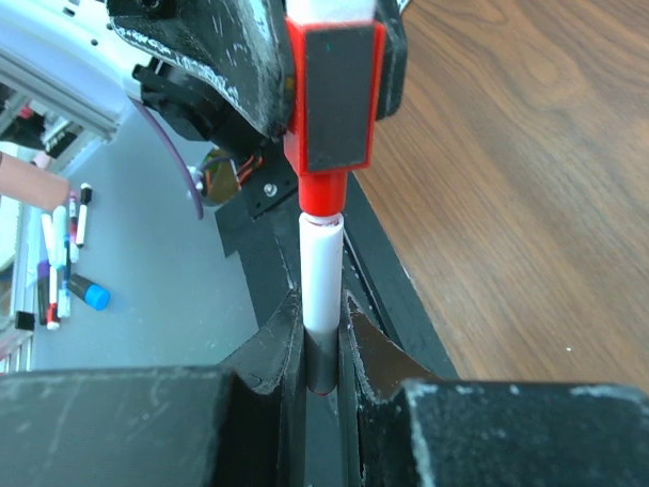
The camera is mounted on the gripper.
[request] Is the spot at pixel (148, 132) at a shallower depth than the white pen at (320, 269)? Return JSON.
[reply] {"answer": false}
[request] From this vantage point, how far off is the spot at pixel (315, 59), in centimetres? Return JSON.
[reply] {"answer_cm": 6.0}
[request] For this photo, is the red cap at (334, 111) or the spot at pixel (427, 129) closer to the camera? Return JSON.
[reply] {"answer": "red cap at (334, 111)"}
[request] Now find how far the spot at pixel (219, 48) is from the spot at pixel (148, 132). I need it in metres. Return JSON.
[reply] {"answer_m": 0.621}
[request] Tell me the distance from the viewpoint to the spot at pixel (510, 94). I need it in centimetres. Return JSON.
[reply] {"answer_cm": 33.7}
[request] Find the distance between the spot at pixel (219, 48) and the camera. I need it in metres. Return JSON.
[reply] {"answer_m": 0.078}
